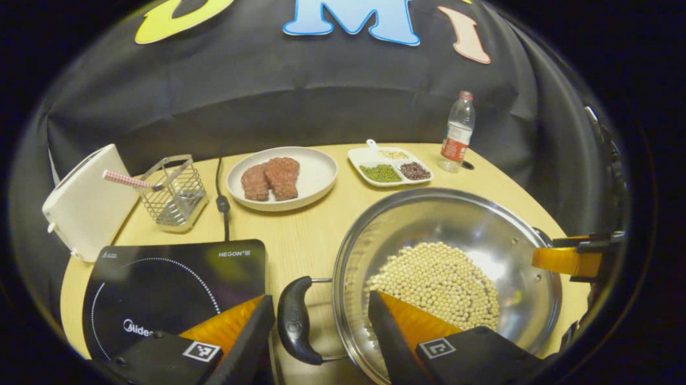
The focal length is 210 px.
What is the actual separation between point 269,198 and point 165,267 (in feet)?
0.726

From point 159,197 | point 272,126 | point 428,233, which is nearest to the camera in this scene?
point 428,233

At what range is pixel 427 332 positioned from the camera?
0.257 feet

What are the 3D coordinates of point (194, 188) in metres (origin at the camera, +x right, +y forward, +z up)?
(-0.264, 0.300, 0.013)

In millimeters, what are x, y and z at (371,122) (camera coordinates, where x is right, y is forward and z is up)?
(81, 532, 218)

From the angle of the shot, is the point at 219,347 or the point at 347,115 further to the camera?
the point at 347,115

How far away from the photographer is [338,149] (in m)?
0.520

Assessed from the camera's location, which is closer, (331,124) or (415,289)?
(415,289)

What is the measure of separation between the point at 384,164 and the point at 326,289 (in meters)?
0.317

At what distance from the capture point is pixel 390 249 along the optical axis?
0.230 metres

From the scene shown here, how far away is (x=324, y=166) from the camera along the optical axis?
0.420m

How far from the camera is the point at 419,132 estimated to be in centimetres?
58.9

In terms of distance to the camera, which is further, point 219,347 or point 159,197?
point 159,197

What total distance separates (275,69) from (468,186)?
0.536 meters

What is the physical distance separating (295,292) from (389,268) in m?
0.121

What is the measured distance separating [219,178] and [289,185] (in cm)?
18.3

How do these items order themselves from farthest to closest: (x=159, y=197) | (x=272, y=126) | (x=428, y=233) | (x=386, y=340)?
(x=272, y=126), (x=159, y=197), (x=428, y=233), (x=386, y=340)

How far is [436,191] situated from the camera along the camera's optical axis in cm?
24.1

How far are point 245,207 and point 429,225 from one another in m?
0.291

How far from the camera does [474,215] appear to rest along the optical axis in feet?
0.777

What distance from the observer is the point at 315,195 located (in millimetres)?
320

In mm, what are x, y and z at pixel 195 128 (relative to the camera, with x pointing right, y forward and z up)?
(-364, 401, 197)

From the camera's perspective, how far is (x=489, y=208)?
22.8cm
